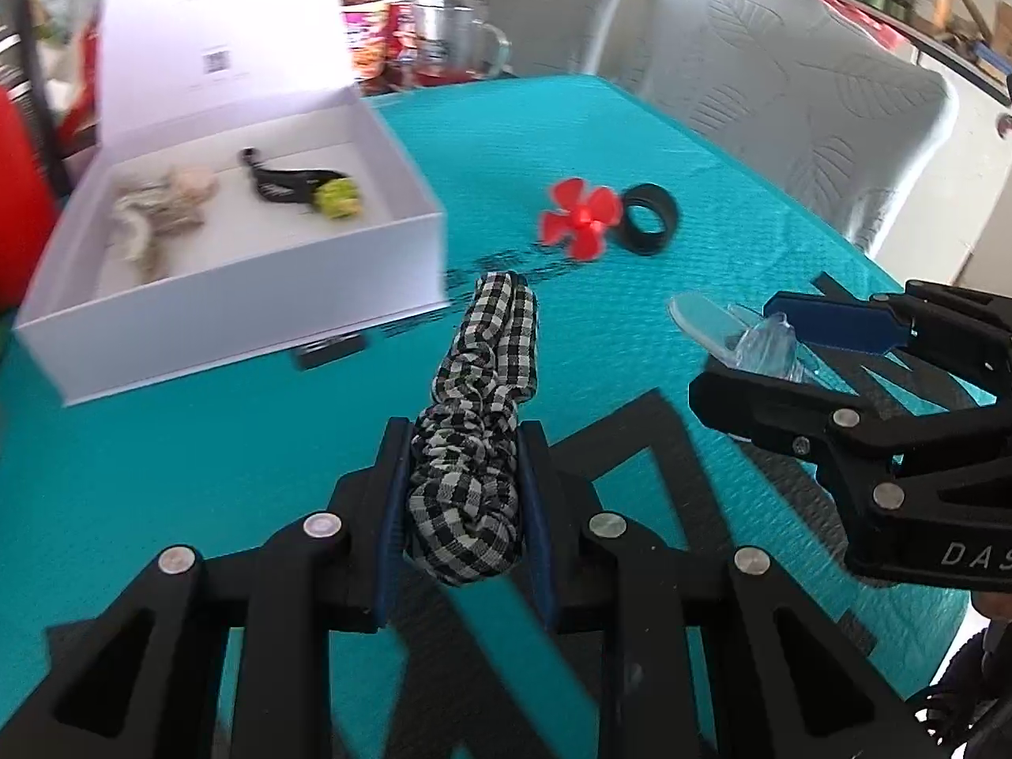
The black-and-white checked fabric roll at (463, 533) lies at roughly 8.8 cm from the camera.
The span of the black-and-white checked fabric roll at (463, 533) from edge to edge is 2.4 cm.
